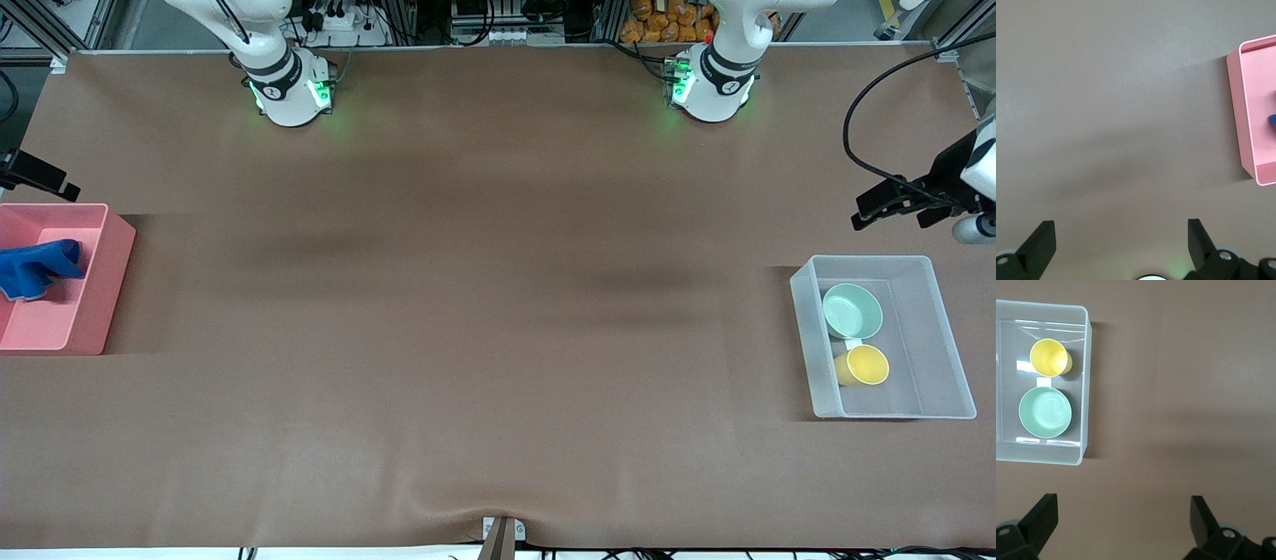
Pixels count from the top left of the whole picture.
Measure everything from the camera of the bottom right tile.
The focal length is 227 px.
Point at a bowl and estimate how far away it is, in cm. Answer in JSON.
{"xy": [1044, 412], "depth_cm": 56.1}
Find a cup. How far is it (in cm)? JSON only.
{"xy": [1049, 356], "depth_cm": 53.3}
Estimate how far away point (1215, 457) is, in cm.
59.2
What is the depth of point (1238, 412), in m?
0.58
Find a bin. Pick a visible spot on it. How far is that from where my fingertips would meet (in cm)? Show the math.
Where the fingertips would meet: at (1124, 507), depth ≈ 16.4 cm
Bin: at (1085, 384), depth ≈ 48.1 cm
Forward = object depth - fingertip depth = 48.1 - 16.4 = 31.7 cm
Right of the fingertips ≈ -10.3 cm
Down from the fingertips ≈ -14.3 cm
Total distance = sqrt(forward^2 + right^2 + down^2) = sqrt(31.7^2 + (-10.3)^2 + (-14.3)^2) = 36.3 cm
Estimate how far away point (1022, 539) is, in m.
0.10
